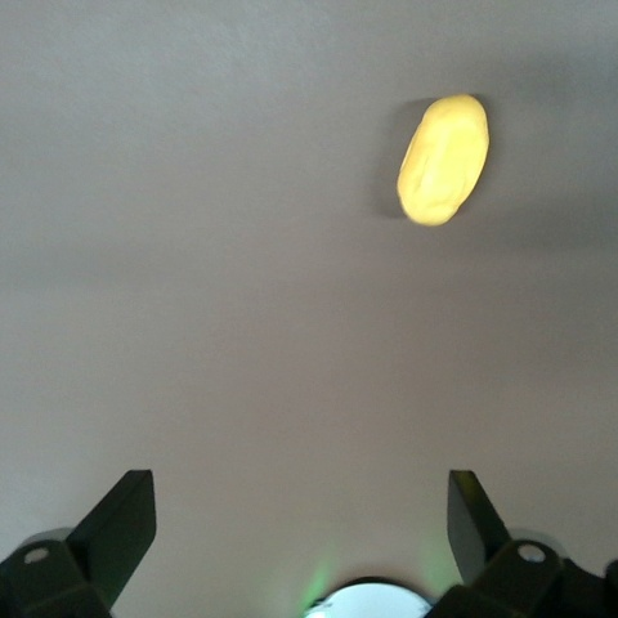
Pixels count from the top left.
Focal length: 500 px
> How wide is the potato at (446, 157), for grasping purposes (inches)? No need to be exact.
Just about 2 in.
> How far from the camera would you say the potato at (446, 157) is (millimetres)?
Close to 332 mm.
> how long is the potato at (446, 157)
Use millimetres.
88 mm or so.
